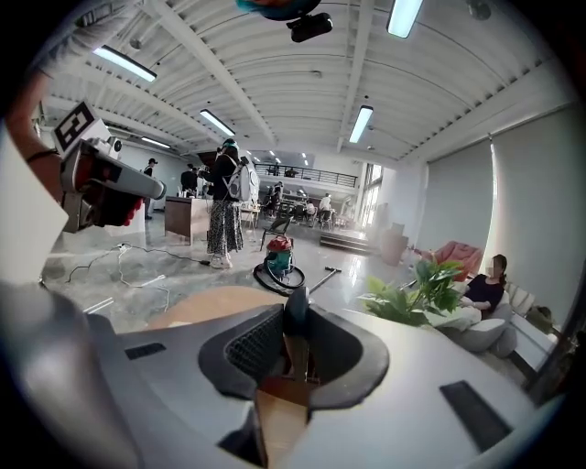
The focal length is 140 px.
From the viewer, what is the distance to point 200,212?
2028 millimetres

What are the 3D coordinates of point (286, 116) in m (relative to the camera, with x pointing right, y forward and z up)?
(-0.202, 2.541, 2.680)

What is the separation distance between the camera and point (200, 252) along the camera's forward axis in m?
1.803

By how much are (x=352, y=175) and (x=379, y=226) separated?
6.514 ft

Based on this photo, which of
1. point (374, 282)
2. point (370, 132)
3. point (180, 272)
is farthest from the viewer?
point (370, 132)

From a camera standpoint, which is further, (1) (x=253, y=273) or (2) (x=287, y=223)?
(2) (x=287, y=223)

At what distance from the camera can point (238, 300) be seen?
45.2cm

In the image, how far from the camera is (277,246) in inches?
59.87

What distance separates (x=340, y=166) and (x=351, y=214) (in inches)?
69.14

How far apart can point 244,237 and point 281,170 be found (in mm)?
3027

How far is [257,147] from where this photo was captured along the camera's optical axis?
389.8 cm

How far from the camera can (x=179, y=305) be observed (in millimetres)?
342

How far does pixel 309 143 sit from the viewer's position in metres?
3.600

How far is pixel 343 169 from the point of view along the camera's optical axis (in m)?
4.412

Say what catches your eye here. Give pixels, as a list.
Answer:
- slim dark remote control (295, 317)

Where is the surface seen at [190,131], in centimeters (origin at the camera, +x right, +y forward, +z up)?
(-327.7, 312.2, 330.2)

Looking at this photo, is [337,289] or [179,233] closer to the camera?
[337,289]

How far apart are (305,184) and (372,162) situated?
89.16 inches
